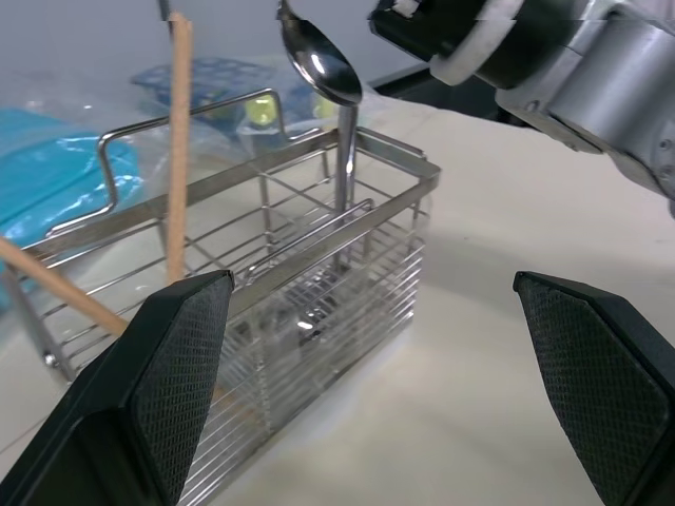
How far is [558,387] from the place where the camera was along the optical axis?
84 mm

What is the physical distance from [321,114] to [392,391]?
0.382 meters

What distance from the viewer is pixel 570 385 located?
0.260 feet

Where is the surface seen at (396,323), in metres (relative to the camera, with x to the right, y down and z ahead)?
(0.044, 0.052, 0.316)

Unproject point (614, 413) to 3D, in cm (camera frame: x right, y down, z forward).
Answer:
(4.4, 2.6, 6.6)

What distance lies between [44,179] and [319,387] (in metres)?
0.282

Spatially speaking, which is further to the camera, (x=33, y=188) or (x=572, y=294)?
(x=33, y=188)

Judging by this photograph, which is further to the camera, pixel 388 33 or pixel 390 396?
pixel 390 396

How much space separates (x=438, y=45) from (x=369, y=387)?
213 mm

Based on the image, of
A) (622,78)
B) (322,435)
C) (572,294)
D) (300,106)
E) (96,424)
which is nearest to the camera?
(96,424)

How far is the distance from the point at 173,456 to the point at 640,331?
0.078 metres

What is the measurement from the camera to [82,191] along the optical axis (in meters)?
0.360

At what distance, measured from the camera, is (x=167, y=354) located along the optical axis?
0.065 metres

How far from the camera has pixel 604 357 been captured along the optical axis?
2.70 inches

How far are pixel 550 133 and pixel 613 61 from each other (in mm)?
44

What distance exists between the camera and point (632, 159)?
7.22 inches

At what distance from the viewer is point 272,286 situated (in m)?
0.167

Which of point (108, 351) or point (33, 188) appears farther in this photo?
point (33, 188)

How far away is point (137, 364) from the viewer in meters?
0.060

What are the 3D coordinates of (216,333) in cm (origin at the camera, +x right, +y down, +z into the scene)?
(-2.6, 1.7, 9.1)

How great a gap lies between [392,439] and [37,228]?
304 millimetres

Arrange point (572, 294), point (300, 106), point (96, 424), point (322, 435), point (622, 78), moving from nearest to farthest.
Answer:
point (96, 424)
point (572, 294)
point (622, 78)
point (322, 435)
point (300, 106)

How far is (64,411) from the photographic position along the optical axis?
0.184ft
